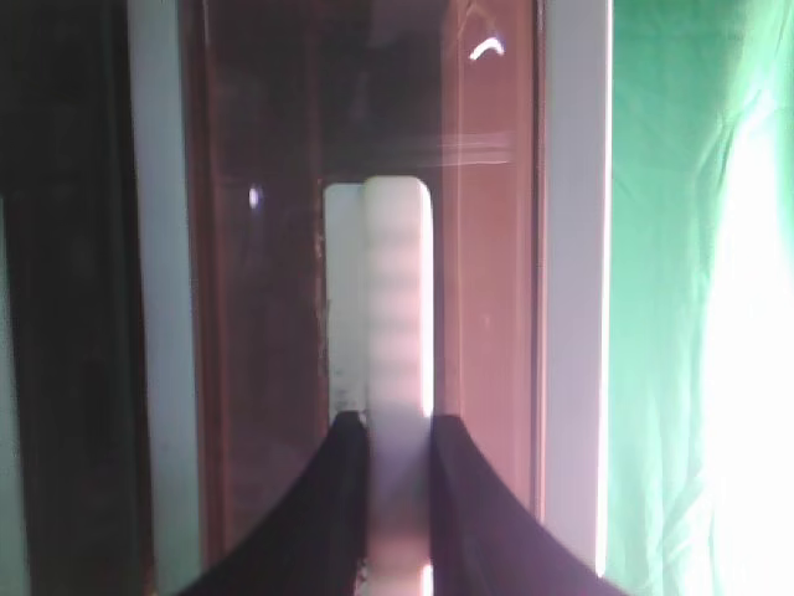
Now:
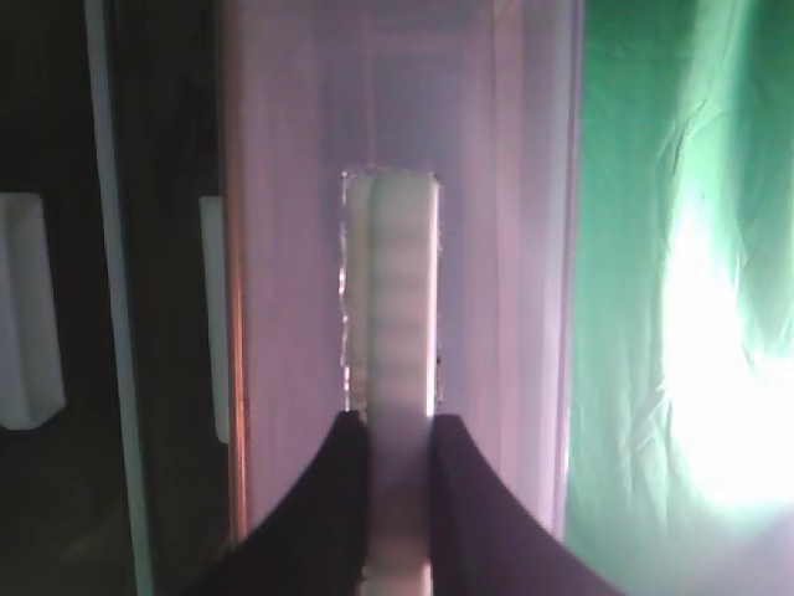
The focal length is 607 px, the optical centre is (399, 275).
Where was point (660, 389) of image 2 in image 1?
[701, 477]
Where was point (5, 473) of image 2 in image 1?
out of view
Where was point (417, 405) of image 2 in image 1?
moved
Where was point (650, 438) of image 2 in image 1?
[686, 546]
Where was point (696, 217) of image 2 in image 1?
[748, 247]
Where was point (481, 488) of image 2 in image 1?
on the gripper
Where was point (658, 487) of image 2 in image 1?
out of view
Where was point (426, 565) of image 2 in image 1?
moved
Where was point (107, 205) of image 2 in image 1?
out of view
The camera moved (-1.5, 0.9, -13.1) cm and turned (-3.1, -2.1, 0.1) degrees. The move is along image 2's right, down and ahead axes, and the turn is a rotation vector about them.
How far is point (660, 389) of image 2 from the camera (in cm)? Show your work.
Same point in image 1: (701, 477)
Lens distortion: small
Without the rotation = (701, 477) rotated by (3.1, 2.1, -0.1) degrees = (724, 444)
Shift in x = 724 - 660 = 64 px
Pixels from centre = 724 - 399 = 325 px
Depth = (focal length * move right - pixels from centre * move ahead) / shift = (607 * (-1.5) - 325 * (-13.1)) / 64 = (-910.5 - (-4257.5)) / 64 = 3347 / 64 = 52.3 cm
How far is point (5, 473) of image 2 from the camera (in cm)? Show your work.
Same point in image 1: out of view, so can't triangulate
Depth: about 27.1 cm
